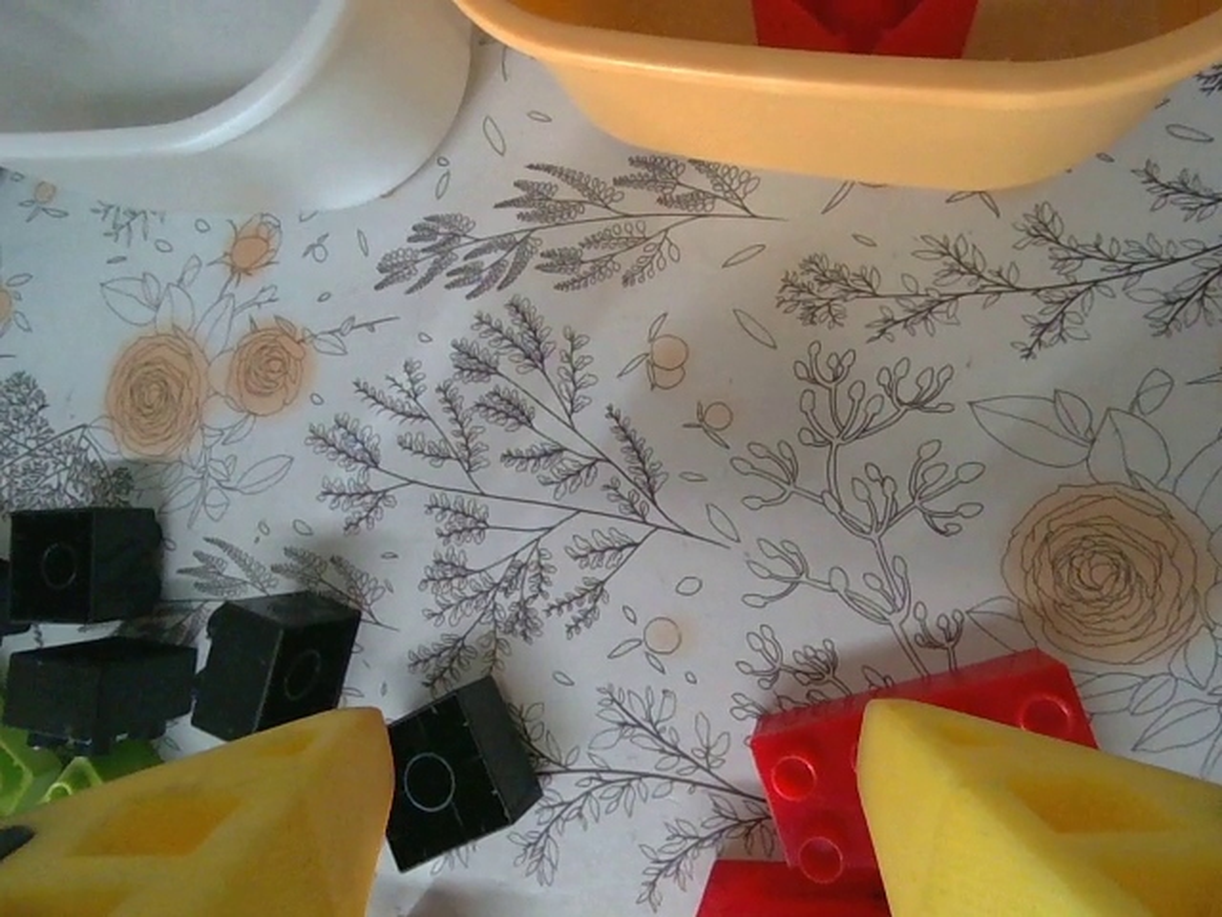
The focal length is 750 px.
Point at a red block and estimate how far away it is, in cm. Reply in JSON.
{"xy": [970, 696], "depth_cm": 14.4}
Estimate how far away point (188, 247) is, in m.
0.23
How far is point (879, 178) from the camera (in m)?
0.16
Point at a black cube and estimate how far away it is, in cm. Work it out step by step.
Pixel: (457, 776)
Opposite edges: (419, 709), (477, 840)
Span in the image = √((477 − 419)² + (840 − 709)²) = 143 px
Physical span ≈ 3.2 cm
Depth = focal length × physical span / span in the image = 750 × 3.2 / 143 = 16.8 cm
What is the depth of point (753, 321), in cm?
18.1
